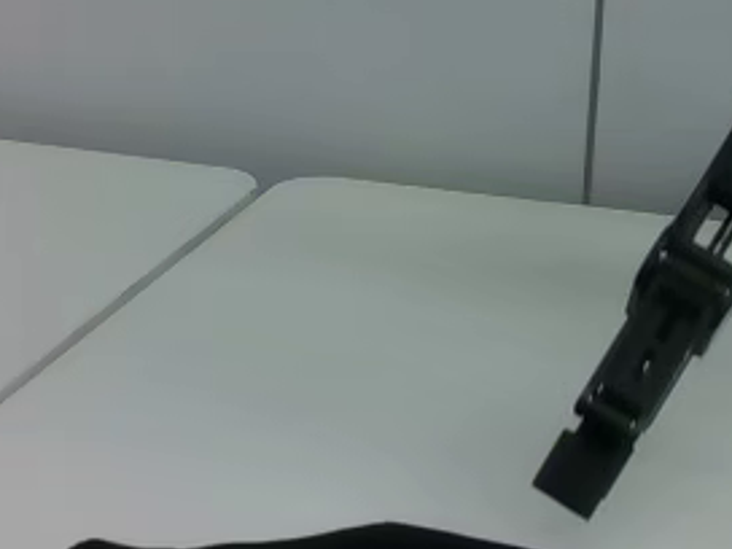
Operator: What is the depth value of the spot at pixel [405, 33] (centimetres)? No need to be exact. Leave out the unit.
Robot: 85
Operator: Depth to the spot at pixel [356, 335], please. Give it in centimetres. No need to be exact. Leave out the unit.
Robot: 67
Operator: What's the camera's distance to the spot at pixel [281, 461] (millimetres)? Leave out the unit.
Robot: 570
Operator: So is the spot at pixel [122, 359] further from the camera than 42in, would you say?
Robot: no
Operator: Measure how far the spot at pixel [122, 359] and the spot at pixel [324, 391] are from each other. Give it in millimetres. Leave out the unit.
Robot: 84
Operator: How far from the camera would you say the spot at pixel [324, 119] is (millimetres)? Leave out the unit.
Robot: 876
